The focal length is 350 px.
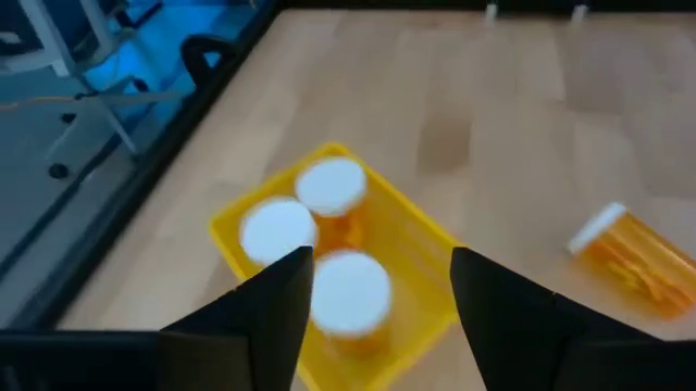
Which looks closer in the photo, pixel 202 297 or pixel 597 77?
pixel 202 297

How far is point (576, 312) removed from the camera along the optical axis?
0.06 meters

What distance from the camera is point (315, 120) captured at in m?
0.38

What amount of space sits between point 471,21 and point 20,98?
2.65 m

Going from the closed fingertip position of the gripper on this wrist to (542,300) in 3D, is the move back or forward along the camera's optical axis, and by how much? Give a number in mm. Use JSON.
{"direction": "back", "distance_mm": 41}

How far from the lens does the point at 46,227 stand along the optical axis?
56.32 inches

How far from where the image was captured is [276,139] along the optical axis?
36.4 centimetres

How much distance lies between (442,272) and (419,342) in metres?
0.06

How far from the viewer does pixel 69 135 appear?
1787 mm

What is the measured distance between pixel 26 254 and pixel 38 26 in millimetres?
844

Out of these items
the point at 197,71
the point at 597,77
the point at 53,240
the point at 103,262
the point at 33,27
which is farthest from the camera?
the point at 53,240

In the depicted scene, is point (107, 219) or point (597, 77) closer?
point (107, 219)

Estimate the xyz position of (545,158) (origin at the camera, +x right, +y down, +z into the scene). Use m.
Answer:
(0.175, -0.037, 0.315)

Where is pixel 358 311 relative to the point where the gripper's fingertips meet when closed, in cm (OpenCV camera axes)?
(-0.6, 3.8, 7.0)

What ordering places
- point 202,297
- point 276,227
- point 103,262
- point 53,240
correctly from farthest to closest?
point 53,240, point 103,262, point 202,297, point 276,227

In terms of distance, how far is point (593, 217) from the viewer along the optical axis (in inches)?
10.80

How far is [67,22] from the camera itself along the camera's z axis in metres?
1.25

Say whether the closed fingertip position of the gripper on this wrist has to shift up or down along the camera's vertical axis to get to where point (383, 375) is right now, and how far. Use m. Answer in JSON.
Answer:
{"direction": "down", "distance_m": 0.069}

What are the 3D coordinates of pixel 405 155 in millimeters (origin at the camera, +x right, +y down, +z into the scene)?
(51, -41, 333)

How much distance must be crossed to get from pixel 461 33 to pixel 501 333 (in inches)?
18.38

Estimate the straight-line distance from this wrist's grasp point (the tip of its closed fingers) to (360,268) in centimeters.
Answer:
8.6

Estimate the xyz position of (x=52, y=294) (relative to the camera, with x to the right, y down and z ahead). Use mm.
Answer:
(-222, 71, 259)

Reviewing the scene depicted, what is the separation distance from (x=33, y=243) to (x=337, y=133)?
5.368 feet

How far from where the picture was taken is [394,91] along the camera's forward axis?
1.292ft

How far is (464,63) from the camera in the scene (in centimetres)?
41.3

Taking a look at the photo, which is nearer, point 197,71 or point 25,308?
point 25,308

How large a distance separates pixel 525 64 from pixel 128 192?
437mm
